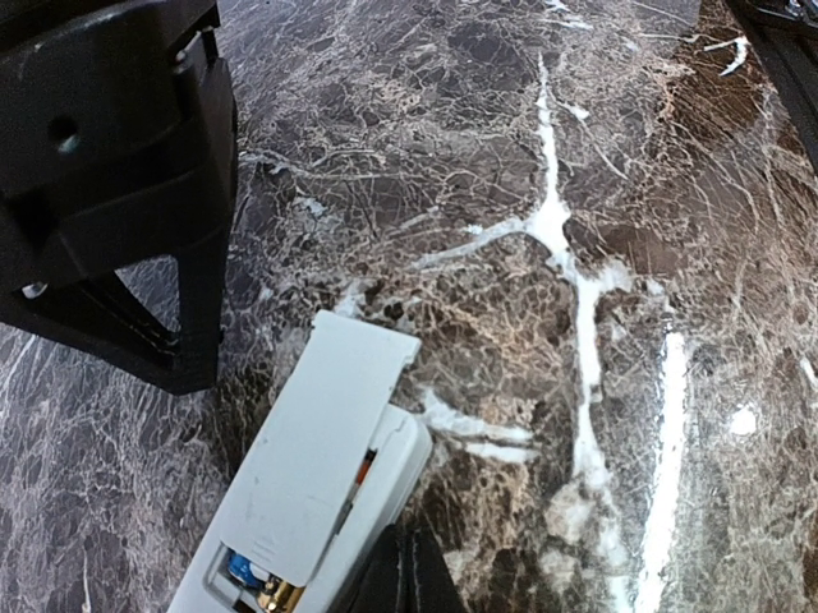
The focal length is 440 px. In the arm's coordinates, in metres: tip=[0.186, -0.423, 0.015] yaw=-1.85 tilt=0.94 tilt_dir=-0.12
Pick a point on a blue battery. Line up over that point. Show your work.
Blue battery: pixel (239, 567)
Going straight down, the gripper lands at: (413, 540)
Error right in the picture ≈ -0.035 m
Error up in the picture ≈ -0.008 m
Picture right, in the arm's axes = (cos(yaw), sin(yaw)) = (cos(-1.85), sin(-1.85)) = (-0.276, -0.961)
Picture up, in the arm's axes = (-sin(yaw), cos(yaw)) = (0.961, -0.276)
Move = error right × picture right + error up × picture up = -0.035 × (-0.276, -0.961) + (-0.008) × (0.961, -0.276) = (0.002, 0.036) m
Target = tip + move = (0.186, -0.423) + (0.002, 0.036) = (0.188, -0.387) m
Length of the move = √(0.002² + 0.036²) = 0.036 m
Lined up to begin with (within 0.02 m)? 0.036 ≥ 0.02, so no
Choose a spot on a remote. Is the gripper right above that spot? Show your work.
Remote: pixel (399, 466)
Going straight down, the gripper lands at: (413, 540)
Error right in the picture ≈ 0.002 m
Error up in the picture ≈ 0.016 m
Picture right, in the arm's axes = (cos(yaw), sin(yaw)) = (cos(-1.85), sin(-1.85)) = (-0.276, -0.961)
Picture up, in the arm's axes = (-sin(yaw), cos(yaw)) = (0.961, -0.276)
Move = error right × picture right + error up × picture up = 0.002 × (-0.276, -0.961) + 0.016 × (0.961, -0.276) = (0.015, -0.006) m
Target = tip + move = (0.186, -0.423) + (0.015, -0.006) = (0.201, -0.429) m
Length of the move = √(0.015² + (-0.006)²) = 0.016 m
Lined up (within 0.02 m)? 0.016 < 0.02, so yes
